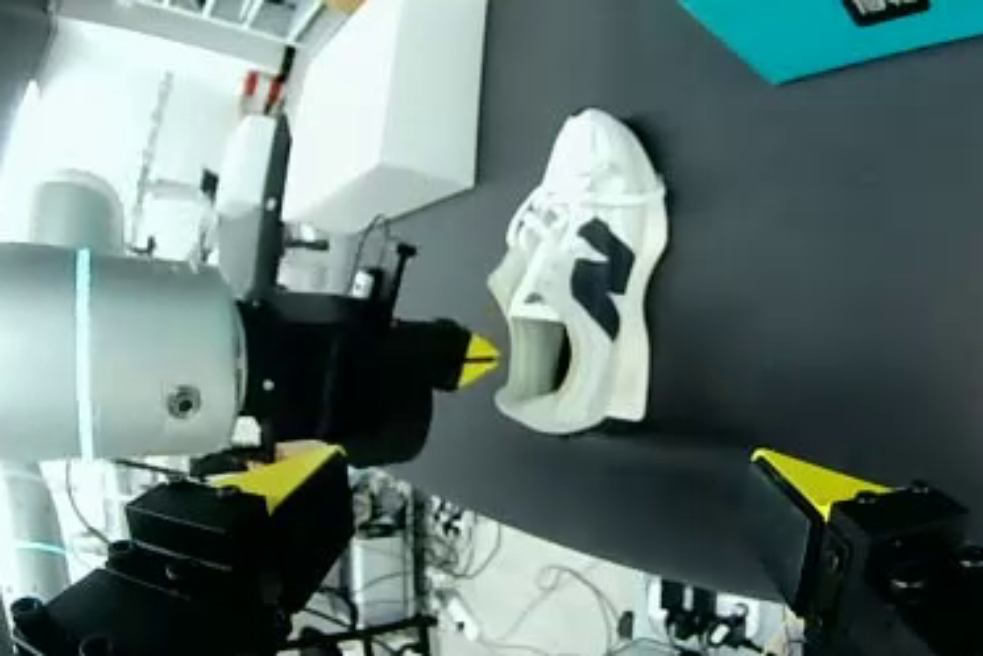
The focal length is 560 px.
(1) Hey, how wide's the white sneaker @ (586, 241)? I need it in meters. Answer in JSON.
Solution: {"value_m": 0.126}
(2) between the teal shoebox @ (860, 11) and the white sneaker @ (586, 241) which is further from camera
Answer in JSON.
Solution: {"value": "white sneaker"}
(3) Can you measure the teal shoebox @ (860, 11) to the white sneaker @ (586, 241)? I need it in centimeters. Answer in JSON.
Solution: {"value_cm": 27.5}
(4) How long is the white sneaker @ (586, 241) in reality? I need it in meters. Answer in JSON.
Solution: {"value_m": 0.277}
